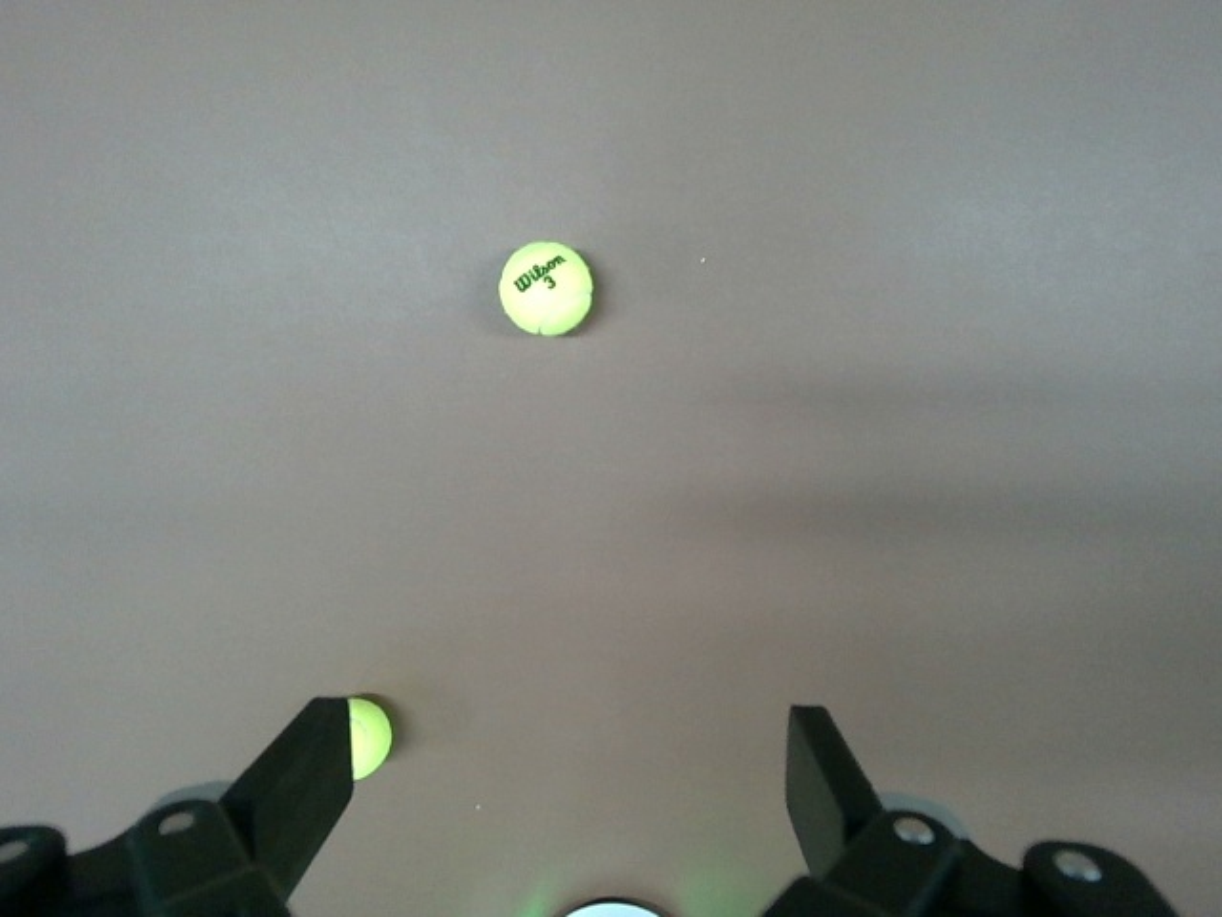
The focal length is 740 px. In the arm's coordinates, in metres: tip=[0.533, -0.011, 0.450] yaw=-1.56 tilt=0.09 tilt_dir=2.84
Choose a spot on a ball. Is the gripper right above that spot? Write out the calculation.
Ball: pixel (545, 277)
Where the gripper would land: (620, 446)
Error right in the picture ≈ -0.049 m
Error up in the picture ≈ 0.132 m
Picture right, in the arm's axes = (cos(yaw), sin(yaw)) = (cos(-1.56), sin(-1.56)) = (0.011, -1.000)
Picture up, in the arm's axes = (-sin(yaw), cos(yaw)) = (1.000, 0.011)
Move = error right × picture right + error up × picture up = -0.049 × (0.011, -1.000) + 0.132 × (1.000, 0.011) = (0.131, 0.050) m
Target = tip + move = (0.533, -0.011) + (0.131, 0.050) = (0.664, 0.039) m
Length of the move = √(0.131² + 0.050²) = 0.140 m
Lined up (within 0.02 m)? 0.140 ≥ 0.02, so no
